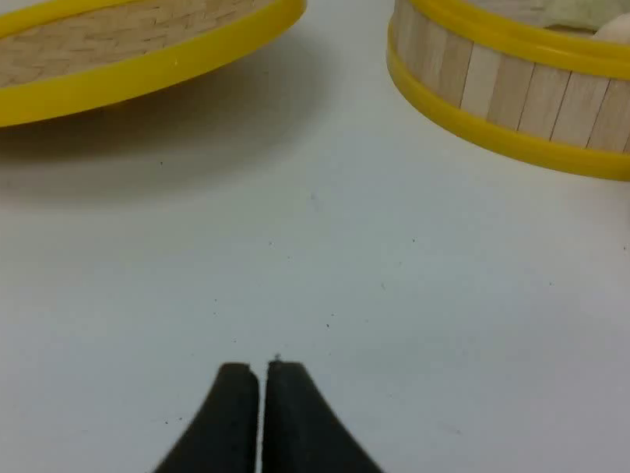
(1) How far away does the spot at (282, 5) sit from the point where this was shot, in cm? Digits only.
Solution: 35.5
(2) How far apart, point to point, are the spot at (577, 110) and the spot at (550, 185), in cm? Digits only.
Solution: 4.0
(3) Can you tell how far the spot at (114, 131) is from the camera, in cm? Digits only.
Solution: 40.0
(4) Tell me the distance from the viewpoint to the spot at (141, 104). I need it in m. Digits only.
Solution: 0.424
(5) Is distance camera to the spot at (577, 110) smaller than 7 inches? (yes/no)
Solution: No.
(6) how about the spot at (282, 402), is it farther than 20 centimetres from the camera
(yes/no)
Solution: No.
